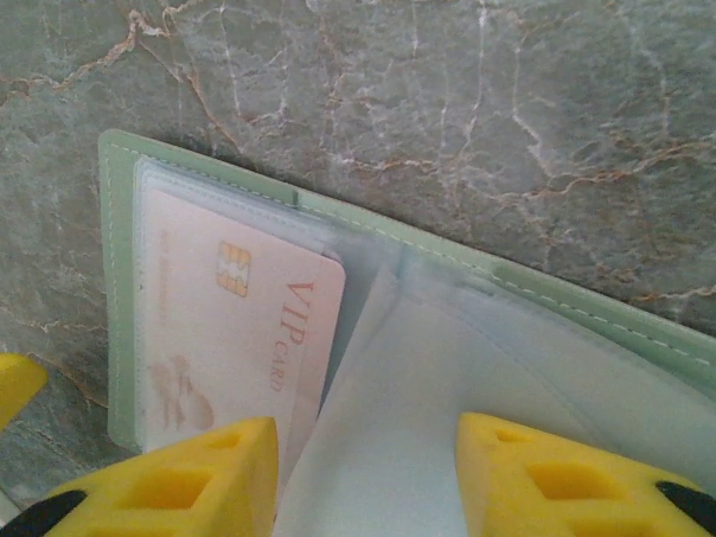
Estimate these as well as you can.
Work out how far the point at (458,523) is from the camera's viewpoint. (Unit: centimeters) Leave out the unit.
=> 10.3
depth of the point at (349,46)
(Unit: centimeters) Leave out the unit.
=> 8.8
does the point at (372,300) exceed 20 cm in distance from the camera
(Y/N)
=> N
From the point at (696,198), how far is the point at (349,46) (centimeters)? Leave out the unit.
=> 6.5
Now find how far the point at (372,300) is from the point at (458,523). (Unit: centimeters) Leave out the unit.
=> 5.4
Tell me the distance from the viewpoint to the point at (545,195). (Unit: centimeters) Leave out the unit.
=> 7.9
